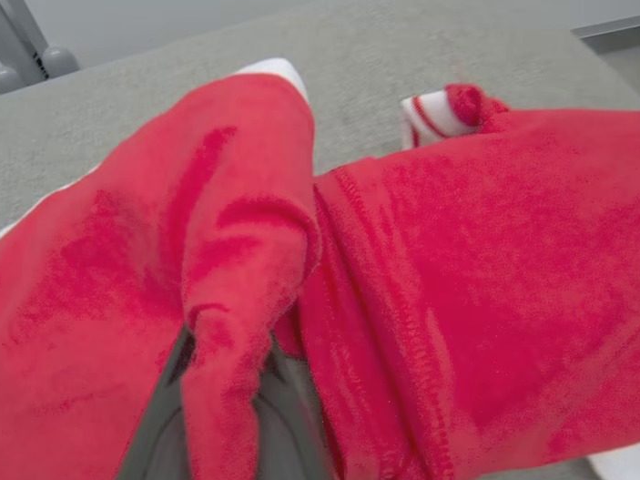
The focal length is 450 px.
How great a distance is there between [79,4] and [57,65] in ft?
0.271

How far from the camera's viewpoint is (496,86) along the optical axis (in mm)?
260

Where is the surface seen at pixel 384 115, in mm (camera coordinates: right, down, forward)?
(32, -64, 251)

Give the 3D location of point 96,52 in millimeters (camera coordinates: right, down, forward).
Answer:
(-293, -251, 568)

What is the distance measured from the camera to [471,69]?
0.889 feet

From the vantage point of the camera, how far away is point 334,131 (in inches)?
9.67

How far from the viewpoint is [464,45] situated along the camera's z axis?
28.8cm

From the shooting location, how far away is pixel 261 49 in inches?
12.38

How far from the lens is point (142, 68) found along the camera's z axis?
1.031 feet

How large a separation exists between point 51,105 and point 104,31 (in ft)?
1.039

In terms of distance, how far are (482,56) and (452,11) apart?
0.188 ft

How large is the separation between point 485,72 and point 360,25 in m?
0.093

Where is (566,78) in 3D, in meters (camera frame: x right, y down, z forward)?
(0.121, -0.080, 0.261)

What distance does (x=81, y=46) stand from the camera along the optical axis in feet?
1.824

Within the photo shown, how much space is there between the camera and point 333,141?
0.241 meters

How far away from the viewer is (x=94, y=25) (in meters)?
0.543
